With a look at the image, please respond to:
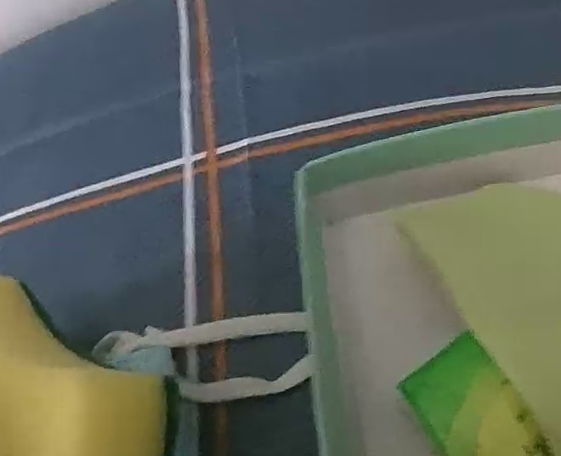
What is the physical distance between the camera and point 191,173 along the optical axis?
0.644 feet

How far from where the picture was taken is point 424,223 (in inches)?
5.45

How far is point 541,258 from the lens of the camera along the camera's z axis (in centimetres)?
12.2

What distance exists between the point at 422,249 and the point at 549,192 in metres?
0.05

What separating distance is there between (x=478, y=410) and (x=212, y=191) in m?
0.12

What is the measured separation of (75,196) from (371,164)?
0.406 feet

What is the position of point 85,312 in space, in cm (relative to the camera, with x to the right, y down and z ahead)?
(-6.9, 2.9, 17.6)

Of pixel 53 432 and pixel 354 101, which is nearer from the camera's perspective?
pixel 53 432

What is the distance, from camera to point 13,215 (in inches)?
8.27

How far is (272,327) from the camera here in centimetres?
15.6

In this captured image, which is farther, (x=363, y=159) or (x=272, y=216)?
(x=272, y=216)

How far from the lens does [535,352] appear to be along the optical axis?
110 mm

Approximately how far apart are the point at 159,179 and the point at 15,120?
0.355 ft

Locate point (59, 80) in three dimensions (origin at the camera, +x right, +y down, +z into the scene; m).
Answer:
(-0.109, -0.083, 0.254)

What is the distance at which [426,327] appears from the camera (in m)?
0.14

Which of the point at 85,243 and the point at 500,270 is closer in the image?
the point at 500,270

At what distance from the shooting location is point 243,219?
0.18 meters
